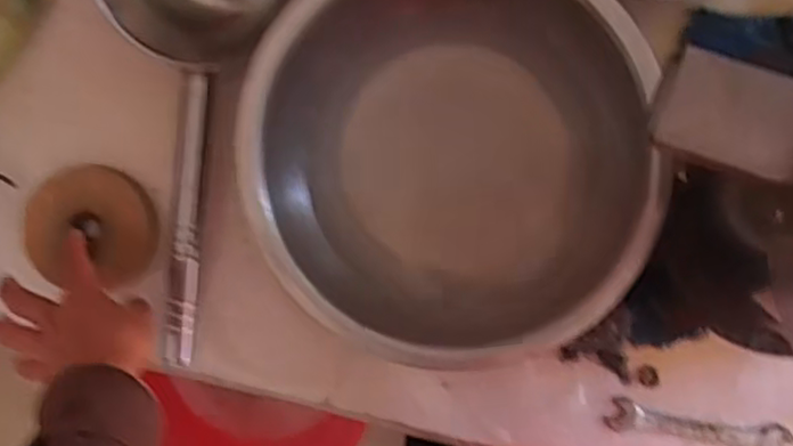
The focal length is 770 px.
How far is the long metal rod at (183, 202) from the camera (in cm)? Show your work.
Edge pixels: (196, 71), (177, 365)
Physical size ~ 23.6 cm
Size in pixels = sqrt((196 - 177)**2 + (365 - 71)**2) = 295 px
Distance = focal length * physical size / size in pixels = 770 * 23.6 / 295 = 61.6 cm
